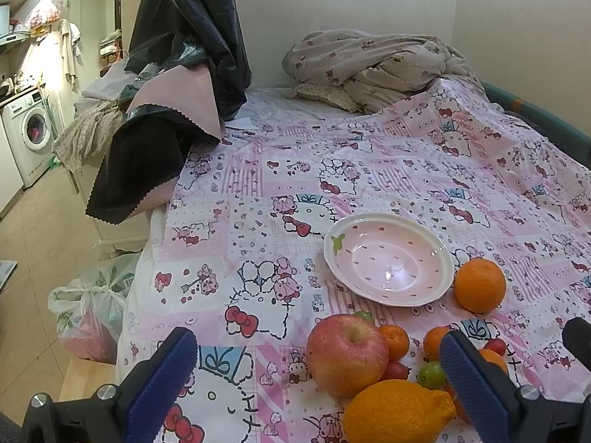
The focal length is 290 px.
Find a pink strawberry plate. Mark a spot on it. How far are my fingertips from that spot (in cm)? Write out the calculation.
Where the fingertips would meet: at (316, 323), depth ≈ 13.1 cm
Pink strawberry plate: at (385, 265), depth ≈ 43.1 cm
Ahead = object depth - fingertip depth = 43.1 - 13.1 = 30.0 cm
Right of the fingertips ≈ 10.5 cm
Down from the fingertips ≈ -1.0 cm
Distance = sqrt(ahead^2 + right^2 + down^2) = sqrt(30.0^2 + 10.5^2 + (-1.0)^2) = 31.8 cm
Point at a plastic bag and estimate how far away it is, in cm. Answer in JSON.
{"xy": [87, 309], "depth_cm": 55.7}
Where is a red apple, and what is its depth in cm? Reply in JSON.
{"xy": [346, 354], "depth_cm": 24.6}
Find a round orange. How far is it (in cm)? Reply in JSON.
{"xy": [479, 285], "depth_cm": 34.2}
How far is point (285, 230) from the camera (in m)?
0.462
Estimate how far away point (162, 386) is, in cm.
7.6
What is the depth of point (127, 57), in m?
0.693
